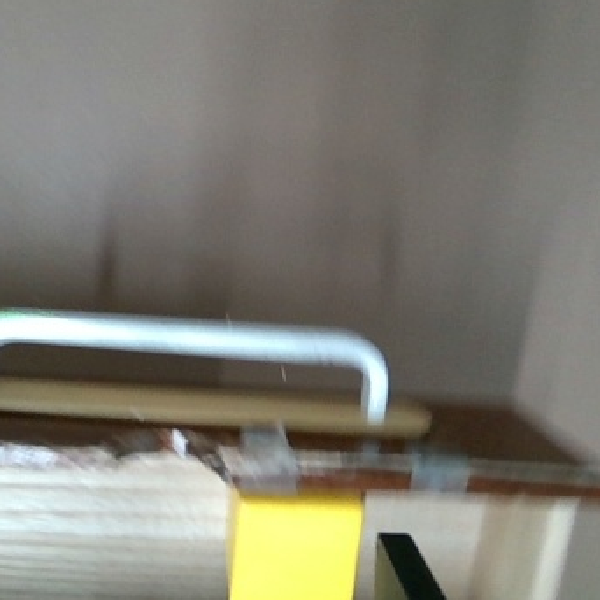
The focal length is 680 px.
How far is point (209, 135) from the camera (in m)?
0.39
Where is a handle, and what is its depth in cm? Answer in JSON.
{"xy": [169, 342], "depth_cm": 27.9}
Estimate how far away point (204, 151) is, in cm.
39.4
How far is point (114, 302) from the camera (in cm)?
41.5
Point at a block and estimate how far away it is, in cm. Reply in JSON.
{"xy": [297, 550], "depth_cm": 28.1}
